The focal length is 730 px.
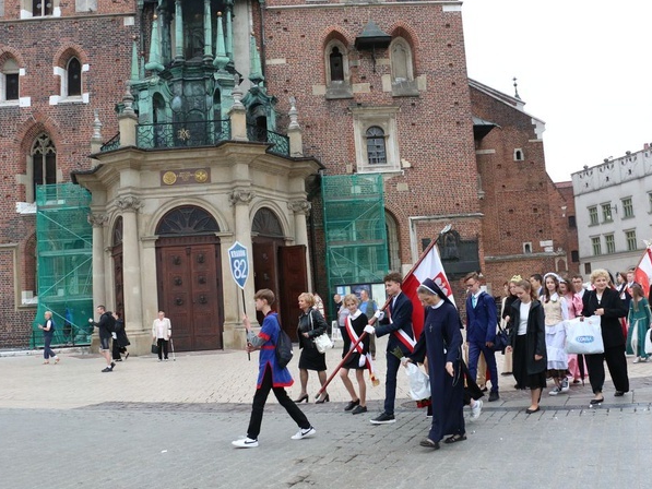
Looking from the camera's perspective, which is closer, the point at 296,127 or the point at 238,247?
the point at 238,247

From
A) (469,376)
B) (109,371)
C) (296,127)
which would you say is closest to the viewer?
(469,376)

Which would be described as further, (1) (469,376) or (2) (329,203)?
(2) (329,203)

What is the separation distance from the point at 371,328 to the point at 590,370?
3.01 m

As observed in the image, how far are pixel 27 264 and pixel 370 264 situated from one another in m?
13.2

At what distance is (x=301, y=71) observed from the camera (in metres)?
29.0

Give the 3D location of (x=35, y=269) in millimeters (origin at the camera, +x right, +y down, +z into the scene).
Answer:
(-11236, 951, 28727)

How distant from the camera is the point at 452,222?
92.3ft

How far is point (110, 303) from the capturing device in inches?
978

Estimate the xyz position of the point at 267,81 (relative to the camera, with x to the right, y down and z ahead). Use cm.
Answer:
(-232, -644, 2889)

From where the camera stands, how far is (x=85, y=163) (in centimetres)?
2860

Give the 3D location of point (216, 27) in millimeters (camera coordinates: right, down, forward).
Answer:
(-4004, -7963, 26984)

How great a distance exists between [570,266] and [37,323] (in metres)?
56.2

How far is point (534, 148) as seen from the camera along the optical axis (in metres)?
32.7

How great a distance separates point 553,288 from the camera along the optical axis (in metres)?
10.7

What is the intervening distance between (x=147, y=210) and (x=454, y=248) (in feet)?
38.2

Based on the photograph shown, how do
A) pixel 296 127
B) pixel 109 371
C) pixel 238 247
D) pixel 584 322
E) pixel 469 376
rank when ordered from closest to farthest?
pixel 469 376 → pixel 584 322 → pixel 238 247 → pixel 109 371 → pixel 296 127

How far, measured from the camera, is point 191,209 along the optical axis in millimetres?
23087

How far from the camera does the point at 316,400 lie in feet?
36.7

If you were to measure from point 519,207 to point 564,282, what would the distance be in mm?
21835

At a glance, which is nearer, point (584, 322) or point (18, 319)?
point (584, 322)

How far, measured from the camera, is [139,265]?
74.9 ft

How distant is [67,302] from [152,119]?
7445 millimetres
